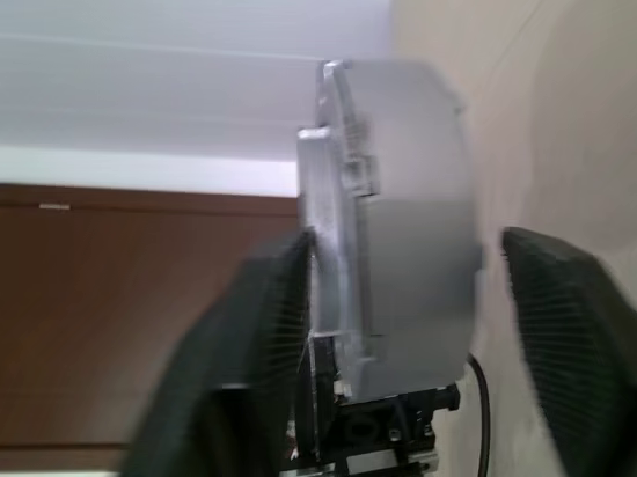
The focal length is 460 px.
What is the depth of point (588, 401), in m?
0.068
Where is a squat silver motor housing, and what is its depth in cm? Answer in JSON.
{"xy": [385, 164], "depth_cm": 9.3}
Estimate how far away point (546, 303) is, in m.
0.081
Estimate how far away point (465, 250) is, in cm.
9.5
